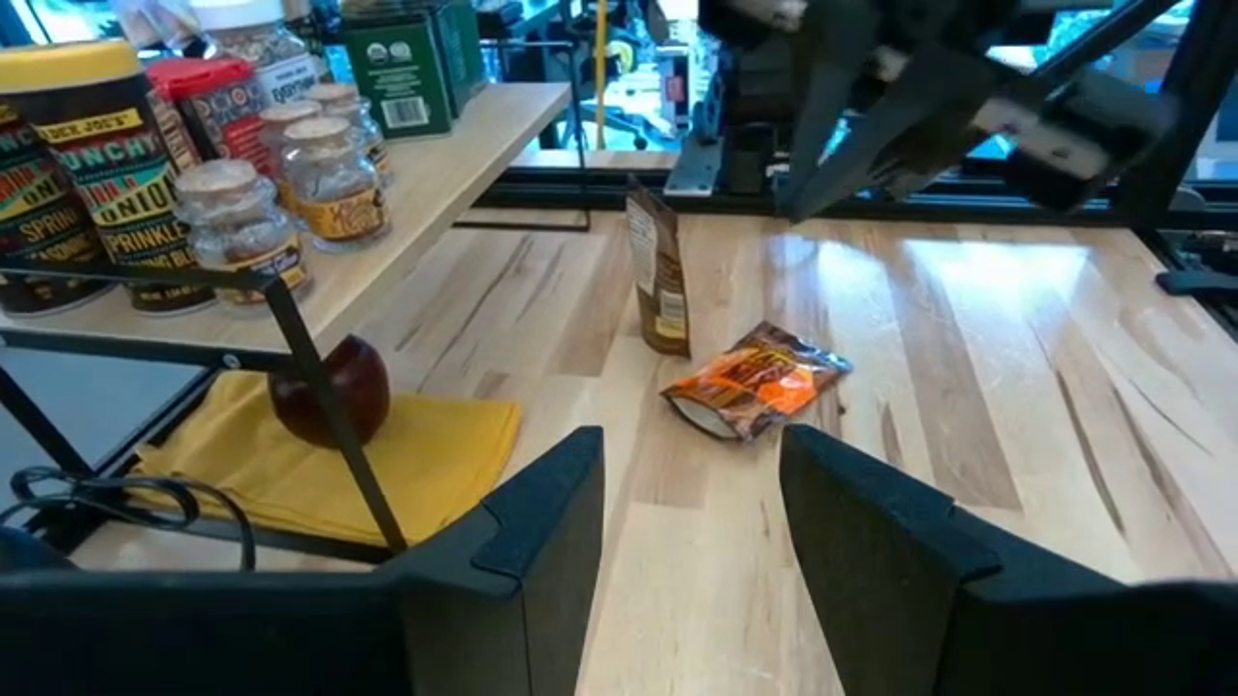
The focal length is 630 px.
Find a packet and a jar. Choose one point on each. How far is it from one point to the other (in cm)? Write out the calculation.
Packet: pixel (759, 383), depth ≈ 42.5 cm
Jar: pixel (337, 186), depth ≈ 30.5 cm
Offset in the image plane ≈ 25.3 cm
Depth offset = 42.5 - 30.5 = 12.0 cm
Distance = √(offset in the image plane² + depth offset²) = √(25.3² + 12.0²) = 28.0 cm
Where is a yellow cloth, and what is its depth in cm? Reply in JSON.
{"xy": [440, 445], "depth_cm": 40.6}
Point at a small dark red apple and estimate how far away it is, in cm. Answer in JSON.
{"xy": [354, 366], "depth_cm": 38.2}
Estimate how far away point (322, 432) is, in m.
0.381
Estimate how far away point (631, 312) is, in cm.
52.8
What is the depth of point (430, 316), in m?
0.545
